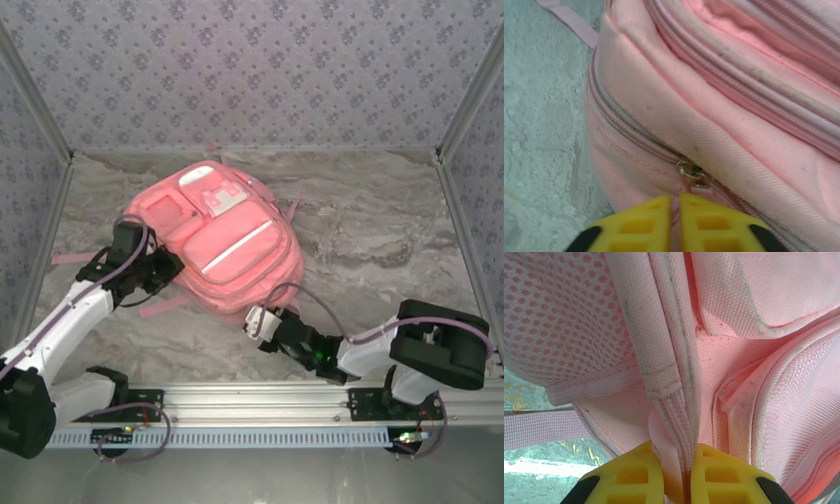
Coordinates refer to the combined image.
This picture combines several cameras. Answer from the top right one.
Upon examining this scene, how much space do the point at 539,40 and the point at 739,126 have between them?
0.210m

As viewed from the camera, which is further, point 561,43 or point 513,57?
point 561,43

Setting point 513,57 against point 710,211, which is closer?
point 710,211

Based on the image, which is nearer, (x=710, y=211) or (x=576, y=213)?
(x=710, y=211)

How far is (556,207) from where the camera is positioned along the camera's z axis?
124mm

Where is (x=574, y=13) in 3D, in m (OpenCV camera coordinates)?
(-0.117, -0.134, 0.242)

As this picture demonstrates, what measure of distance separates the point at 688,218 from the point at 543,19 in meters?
0.248

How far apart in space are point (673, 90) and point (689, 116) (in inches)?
0.46

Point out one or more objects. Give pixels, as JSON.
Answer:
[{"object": "zip slider", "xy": [692, 175]}]

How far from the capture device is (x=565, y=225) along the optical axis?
0.121 metres

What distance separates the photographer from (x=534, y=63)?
0.582 feet

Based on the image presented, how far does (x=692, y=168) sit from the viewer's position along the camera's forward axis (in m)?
0.091

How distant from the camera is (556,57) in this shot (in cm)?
19.2

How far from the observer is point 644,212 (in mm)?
73

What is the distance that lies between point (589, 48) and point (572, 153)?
127mm

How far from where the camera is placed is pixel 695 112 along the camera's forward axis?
7.9 centimetres

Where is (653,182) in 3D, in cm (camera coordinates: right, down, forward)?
(-0.9, 2.7, 9.9)

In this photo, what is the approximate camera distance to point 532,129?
144 millimetres
